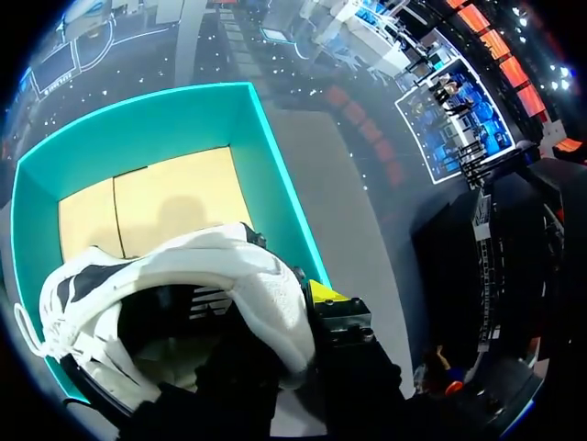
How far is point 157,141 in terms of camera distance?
200 mm

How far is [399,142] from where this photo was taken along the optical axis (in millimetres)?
636

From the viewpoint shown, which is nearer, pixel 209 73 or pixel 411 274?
pixel 209 73

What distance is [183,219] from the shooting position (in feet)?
0.809

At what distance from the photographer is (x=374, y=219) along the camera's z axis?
433 millimetres

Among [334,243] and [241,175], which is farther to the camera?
[334,243]

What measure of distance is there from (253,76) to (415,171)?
0.638m

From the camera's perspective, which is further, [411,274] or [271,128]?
[411,274]

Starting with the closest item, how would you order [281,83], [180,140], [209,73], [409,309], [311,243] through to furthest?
[311,243] → [180,140] → [209,73] → [281,83] → [409,309]

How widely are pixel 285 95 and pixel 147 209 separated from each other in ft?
1.269

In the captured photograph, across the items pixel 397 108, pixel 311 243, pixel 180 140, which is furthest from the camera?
pixel 397 108

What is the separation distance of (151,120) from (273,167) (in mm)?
165

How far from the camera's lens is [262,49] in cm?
43.3

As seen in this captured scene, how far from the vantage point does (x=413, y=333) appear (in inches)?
18.47

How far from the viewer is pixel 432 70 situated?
2.823 metres

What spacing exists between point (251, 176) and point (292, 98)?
0.291 metres

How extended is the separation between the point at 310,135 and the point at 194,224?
30.0 centimetres

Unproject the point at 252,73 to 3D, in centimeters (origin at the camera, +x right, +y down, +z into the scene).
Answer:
(-11.2, -34.0, 38.5)

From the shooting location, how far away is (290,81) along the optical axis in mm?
437

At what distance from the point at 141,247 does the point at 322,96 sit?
1.779 ft

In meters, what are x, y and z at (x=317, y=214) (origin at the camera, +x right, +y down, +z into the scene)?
(0.037, 0.005, 0.361)

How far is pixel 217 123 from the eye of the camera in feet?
0.775

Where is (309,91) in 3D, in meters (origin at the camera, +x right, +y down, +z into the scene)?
(0.032, -0.327, 0.458)
